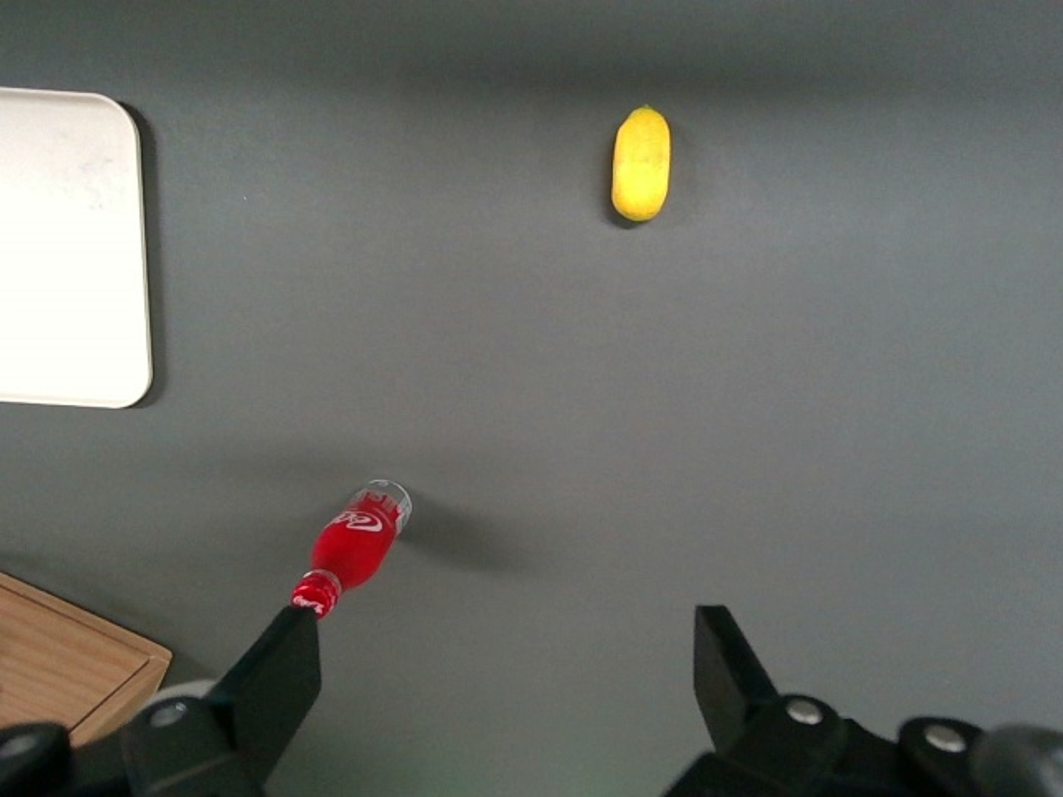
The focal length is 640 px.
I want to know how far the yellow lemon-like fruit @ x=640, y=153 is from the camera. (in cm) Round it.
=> 50 cm
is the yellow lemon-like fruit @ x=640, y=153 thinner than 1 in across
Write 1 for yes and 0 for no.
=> 0
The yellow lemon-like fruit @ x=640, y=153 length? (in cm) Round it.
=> 9 cm
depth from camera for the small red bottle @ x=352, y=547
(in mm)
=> 479 mm
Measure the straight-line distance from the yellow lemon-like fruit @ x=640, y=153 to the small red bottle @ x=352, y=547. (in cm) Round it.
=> 38 cm
